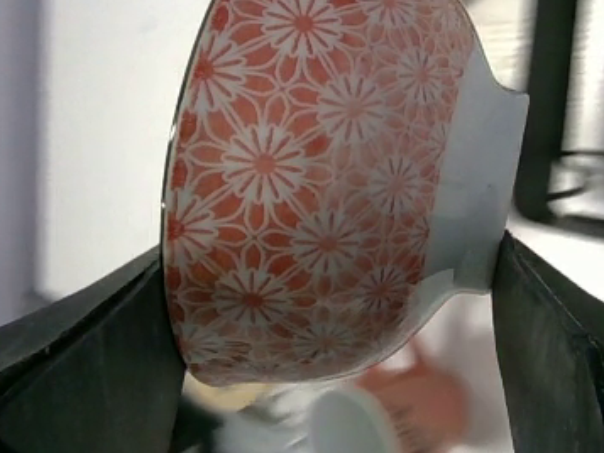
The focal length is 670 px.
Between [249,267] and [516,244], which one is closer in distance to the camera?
[249,267]

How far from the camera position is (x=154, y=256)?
0.433 ft

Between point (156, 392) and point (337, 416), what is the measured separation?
27.2 centimetres

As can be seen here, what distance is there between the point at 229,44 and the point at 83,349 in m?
0.05

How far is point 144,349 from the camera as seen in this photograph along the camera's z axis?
0.12 metres

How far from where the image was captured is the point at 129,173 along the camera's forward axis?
67.6 centimetres

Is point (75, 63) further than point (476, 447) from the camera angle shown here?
Yes

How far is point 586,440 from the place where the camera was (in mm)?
80

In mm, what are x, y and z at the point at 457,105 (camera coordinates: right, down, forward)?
(29, -23, 121)

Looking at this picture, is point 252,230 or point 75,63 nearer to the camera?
point 252,230

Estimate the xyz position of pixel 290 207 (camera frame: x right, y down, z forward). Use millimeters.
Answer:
(-2, -3, 110)

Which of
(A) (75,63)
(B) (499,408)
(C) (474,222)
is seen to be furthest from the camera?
(A) (75,63)

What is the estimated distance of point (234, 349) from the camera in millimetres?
126

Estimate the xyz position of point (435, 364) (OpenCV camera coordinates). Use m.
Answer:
(0.085, 0.087, 0.422)

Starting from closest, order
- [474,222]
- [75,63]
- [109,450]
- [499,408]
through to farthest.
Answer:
[109,450], [474,222], [499,408], [75,63]

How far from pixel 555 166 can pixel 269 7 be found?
242mm

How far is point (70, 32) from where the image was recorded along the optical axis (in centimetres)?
75.0

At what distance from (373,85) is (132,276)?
5.4cm

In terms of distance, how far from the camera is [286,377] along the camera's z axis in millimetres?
136

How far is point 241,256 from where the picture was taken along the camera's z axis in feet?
0.37

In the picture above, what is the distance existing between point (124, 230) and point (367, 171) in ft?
2.00

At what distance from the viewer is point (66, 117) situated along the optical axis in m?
0.77

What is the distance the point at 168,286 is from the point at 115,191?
1.977 ft
